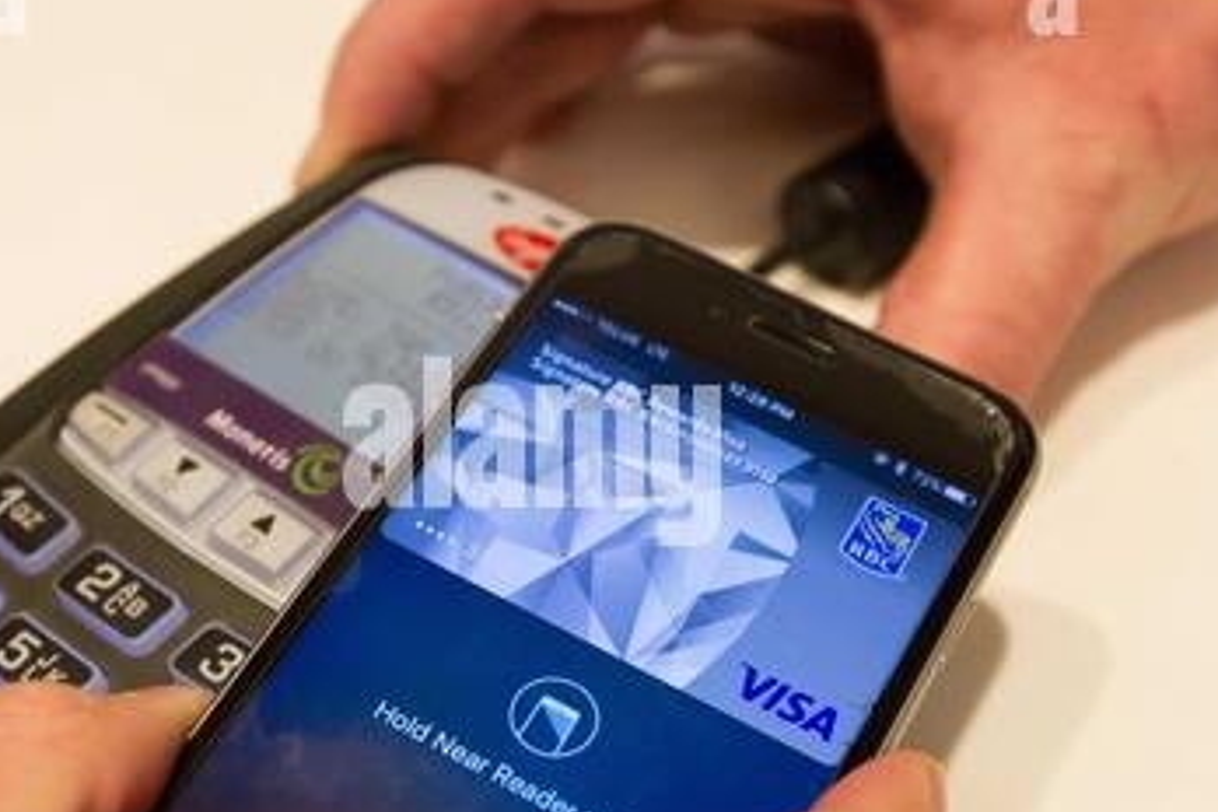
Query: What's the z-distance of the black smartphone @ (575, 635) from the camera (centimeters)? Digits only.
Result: 31.0
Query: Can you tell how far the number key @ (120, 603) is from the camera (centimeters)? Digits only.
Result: 33.1
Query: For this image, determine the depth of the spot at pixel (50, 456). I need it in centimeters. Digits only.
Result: 34.7
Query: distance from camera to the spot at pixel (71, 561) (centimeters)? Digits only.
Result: 33.6
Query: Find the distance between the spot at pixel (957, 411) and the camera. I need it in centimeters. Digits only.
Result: 32.3
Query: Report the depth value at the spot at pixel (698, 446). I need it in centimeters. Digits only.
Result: 32.4
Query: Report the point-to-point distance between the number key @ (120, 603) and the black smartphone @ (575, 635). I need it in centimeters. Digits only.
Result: 6.2
